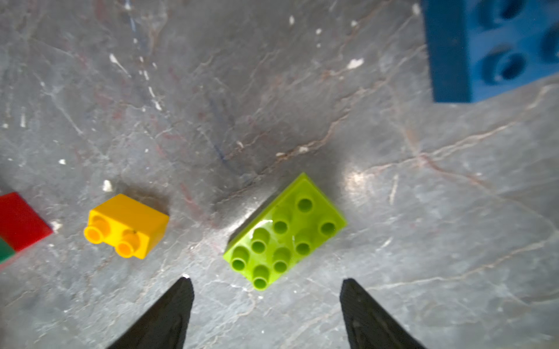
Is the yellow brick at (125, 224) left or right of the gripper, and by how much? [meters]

left 0.074m

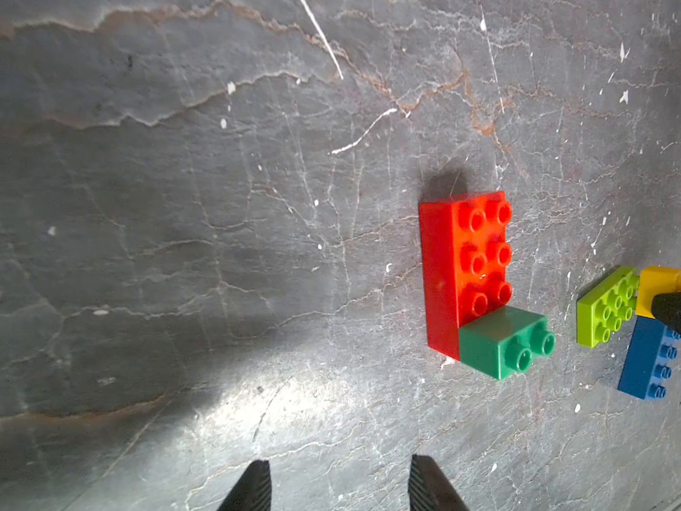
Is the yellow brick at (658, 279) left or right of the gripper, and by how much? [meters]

right 0.220m

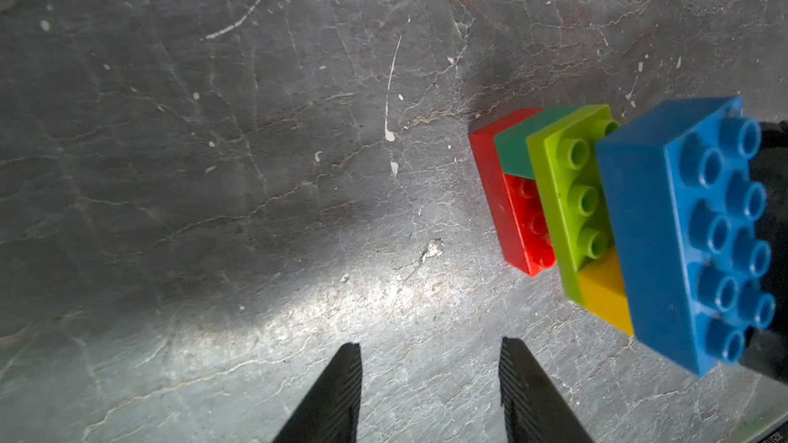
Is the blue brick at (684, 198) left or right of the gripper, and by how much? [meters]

right 0.062m

